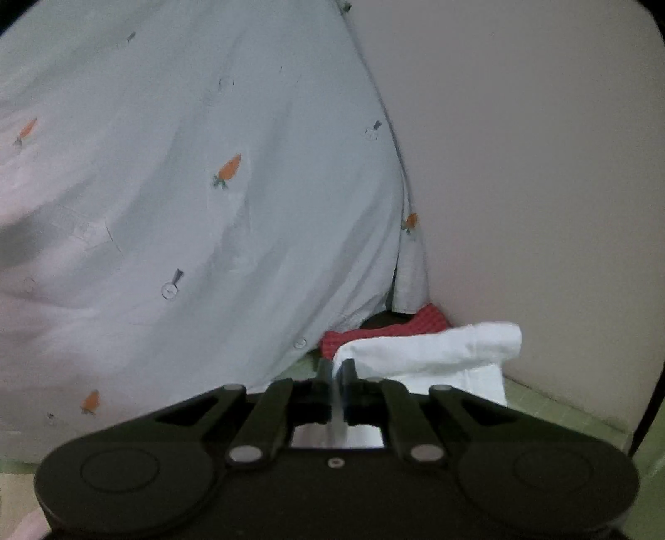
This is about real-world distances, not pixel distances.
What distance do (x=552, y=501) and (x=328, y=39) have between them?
69.4cm

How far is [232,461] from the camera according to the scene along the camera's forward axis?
0.169 ft

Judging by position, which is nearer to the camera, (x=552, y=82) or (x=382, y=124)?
(x=552, y=82)

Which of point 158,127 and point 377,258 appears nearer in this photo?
point 158,127

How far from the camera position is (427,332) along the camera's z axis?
2.044 ft

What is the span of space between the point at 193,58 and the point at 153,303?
0.419 metres

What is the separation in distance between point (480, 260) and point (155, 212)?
54.3cm

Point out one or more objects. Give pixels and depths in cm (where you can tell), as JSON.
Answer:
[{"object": "beige wall", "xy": [540, 166], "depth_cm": 33.5}, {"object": "folded white cloth", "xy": [441, 353]}]

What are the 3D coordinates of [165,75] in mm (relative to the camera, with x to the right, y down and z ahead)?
(-288, -353, 360)

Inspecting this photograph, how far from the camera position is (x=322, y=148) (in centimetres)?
51.1

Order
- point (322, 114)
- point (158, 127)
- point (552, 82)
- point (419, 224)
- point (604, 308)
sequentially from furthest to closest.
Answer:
point (419, 224) > point (322, 114) > point (158, 127) > point (604, 308) > point (552, 82)

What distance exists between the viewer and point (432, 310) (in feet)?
2.099

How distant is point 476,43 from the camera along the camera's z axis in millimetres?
317

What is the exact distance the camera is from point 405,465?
52 millimetres

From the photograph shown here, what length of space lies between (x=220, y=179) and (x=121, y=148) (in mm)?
179

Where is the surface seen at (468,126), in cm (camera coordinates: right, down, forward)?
(20.5, -25.7, 41.2)

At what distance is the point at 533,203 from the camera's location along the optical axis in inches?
14.62

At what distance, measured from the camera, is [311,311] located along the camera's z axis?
59.4cm
